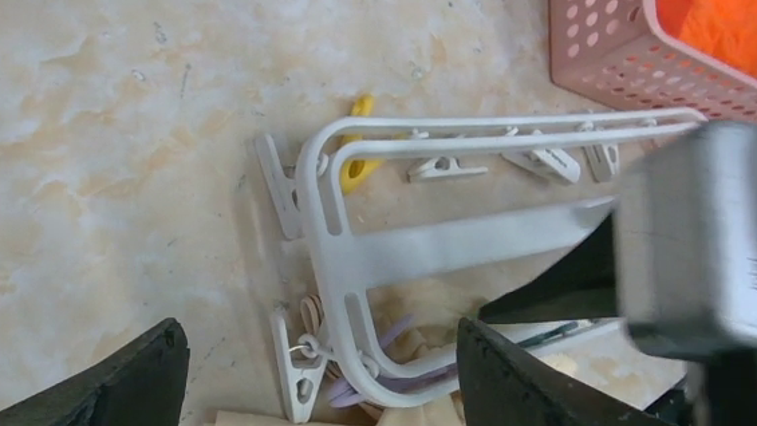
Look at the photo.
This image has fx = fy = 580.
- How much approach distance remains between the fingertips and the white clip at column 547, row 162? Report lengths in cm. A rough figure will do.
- 20 cm.
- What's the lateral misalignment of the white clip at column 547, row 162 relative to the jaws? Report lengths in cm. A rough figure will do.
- Right: 14 cm.
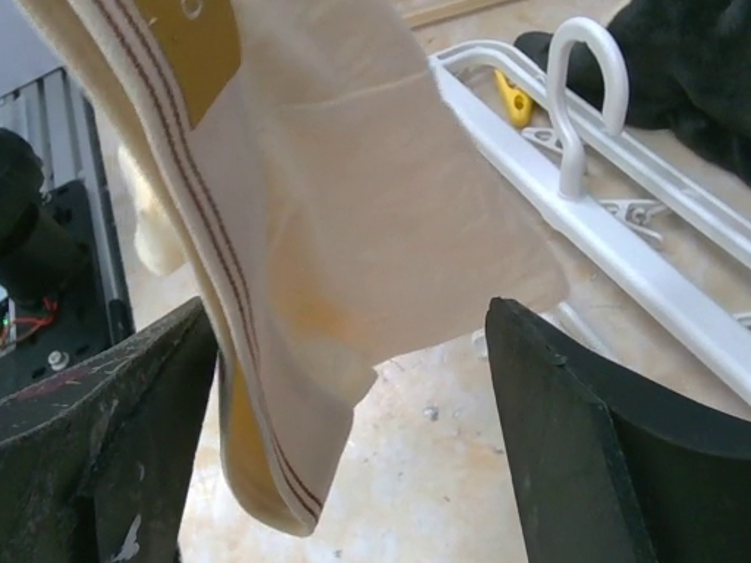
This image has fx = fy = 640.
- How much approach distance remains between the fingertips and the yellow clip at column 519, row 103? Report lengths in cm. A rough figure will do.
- 30 cm.
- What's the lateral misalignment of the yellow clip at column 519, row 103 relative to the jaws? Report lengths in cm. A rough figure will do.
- Right: 12 cm.
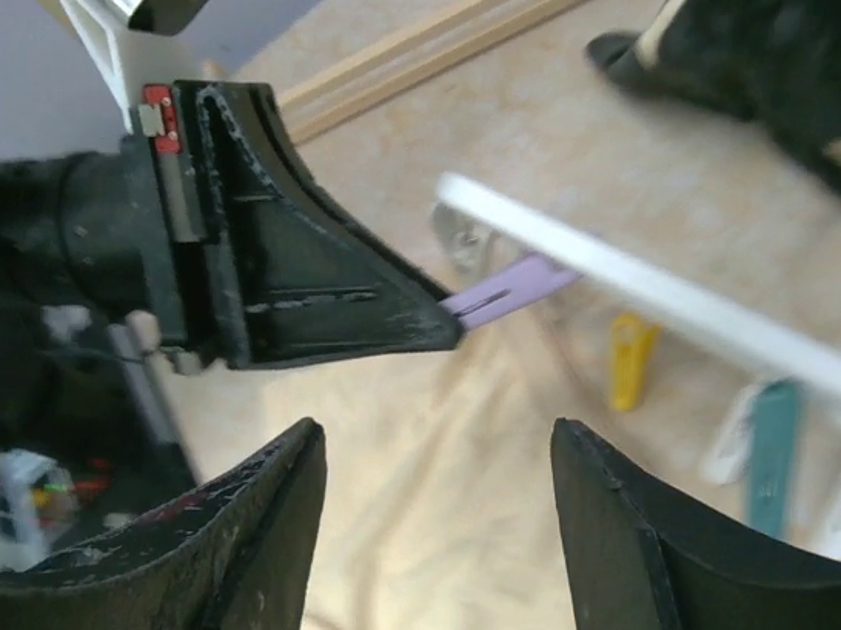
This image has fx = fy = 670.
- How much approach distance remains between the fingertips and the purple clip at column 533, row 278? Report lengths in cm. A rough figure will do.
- 9 cm.
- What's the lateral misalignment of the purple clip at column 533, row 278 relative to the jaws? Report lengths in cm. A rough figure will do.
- Right: 3 cm.
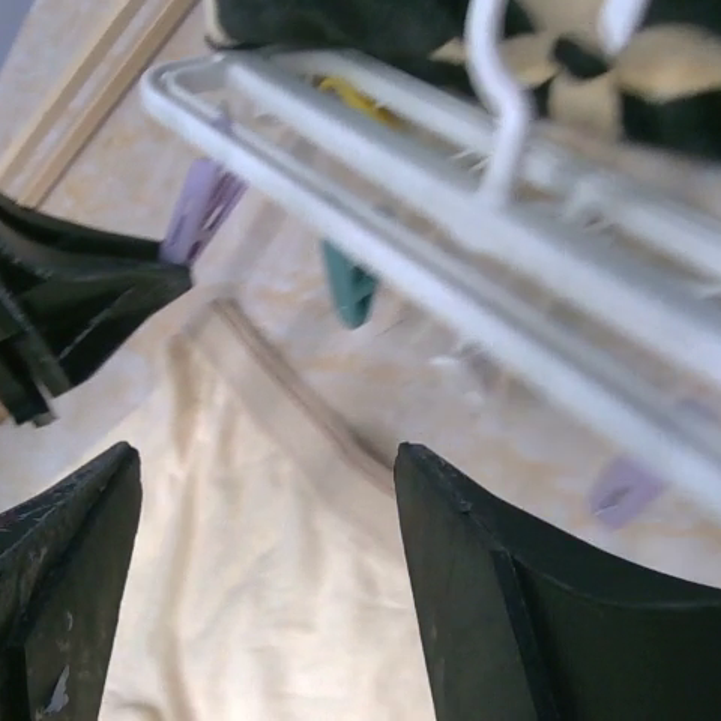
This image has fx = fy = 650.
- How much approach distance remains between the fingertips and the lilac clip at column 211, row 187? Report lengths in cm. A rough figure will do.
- 17 cm.
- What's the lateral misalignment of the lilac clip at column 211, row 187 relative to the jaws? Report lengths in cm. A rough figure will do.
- Left: 3 cm.
